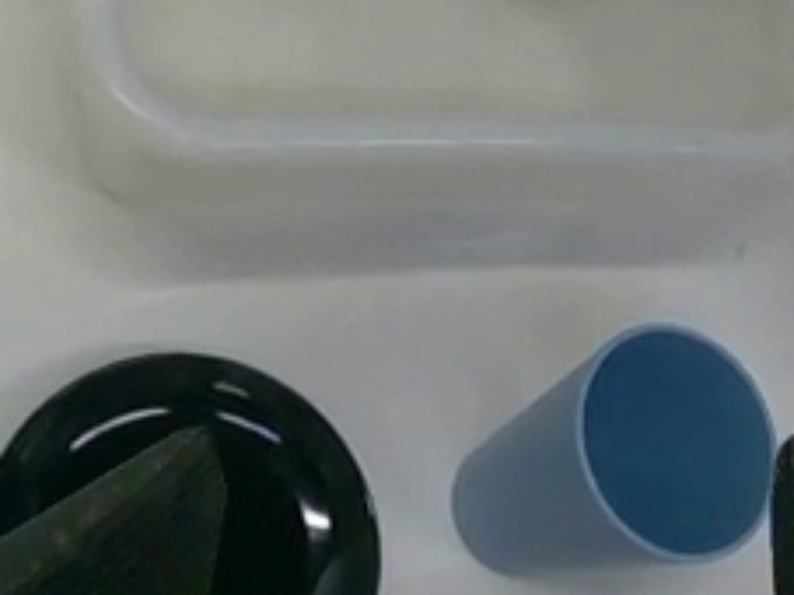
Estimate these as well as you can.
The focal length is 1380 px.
Prompt: Would the blue cup @ x=638, y=463 survive a crop that discards the left half of the image?
Response: yes

Prompt: Were the blue cup @ x=638, y=463 exchanged with an item placed at the very middle of the picture, in which direction, right or left, would the blue cup @ x=638, y=463 be carried?
Response: left

